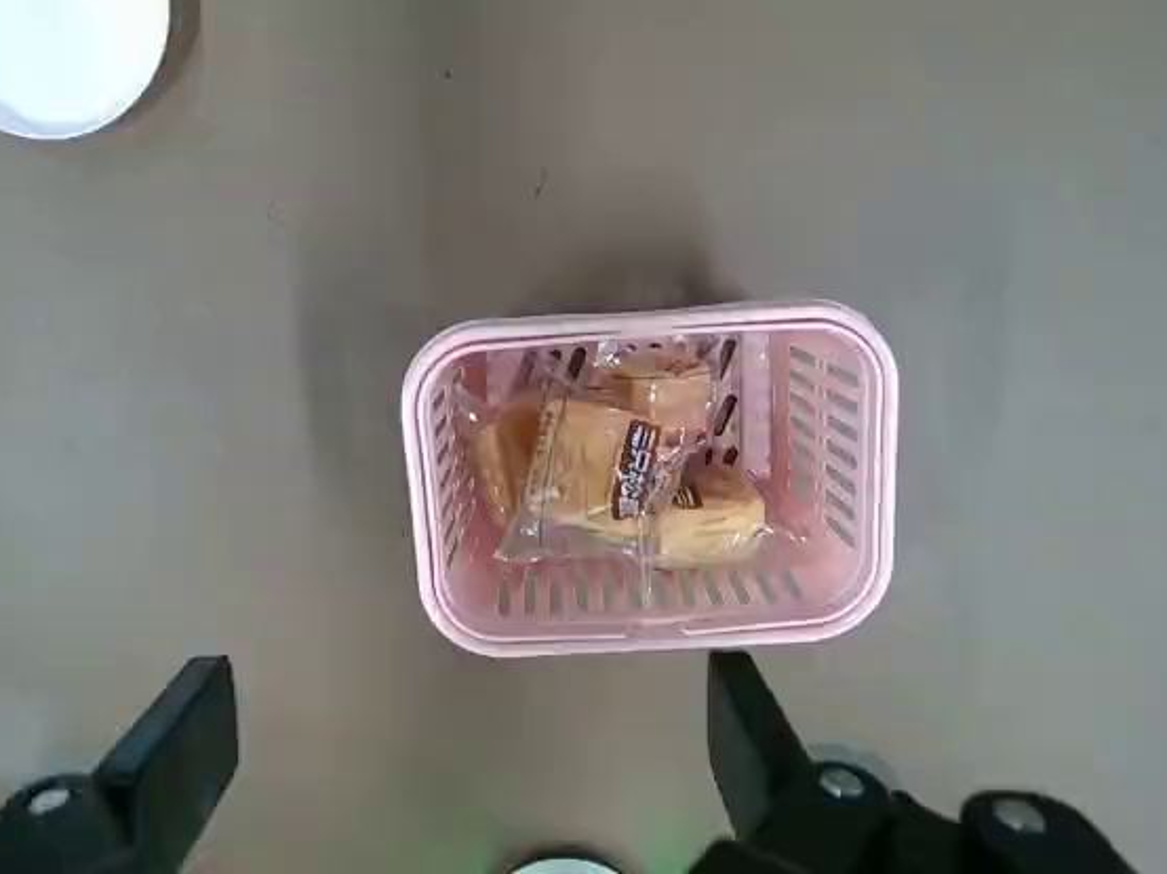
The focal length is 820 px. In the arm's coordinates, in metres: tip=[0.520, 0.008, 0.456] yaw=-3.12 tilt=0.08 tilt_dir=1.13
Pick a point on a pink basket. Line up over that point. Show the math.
Pink basket: pixel (447, 559)
Going straight down, the gripper lands at: (534, 333)
Offset right in the picture ~ -0.049 m
Offset up in the picture ~ -0.118 m
Picture right, in the arm's axes = (cos(yaw), sin(yaw)) = (cos(-3.12), sin(-3.12)) = (-1.000, -0.022)
Picture up, in the arm's axes = (-sin(yaw), cos(yaw)) = (0.022, -1.000)
Move = offset right * picture right + offset up * picture up = -0.049 * (-1.000, -0.022) + (-0.118) * (0.022, -1.000) = (0.046, 0.119) m
New position = tip + move = (0.520, 0.008) + (0.046, 0.119) = (0.566, 0.127) m
Distance to move = sqrt(0.046**2 + 0.119**2) = 0.128 m
Already lined up (within 0.02 m)? 0.128 >= 0.02, so no
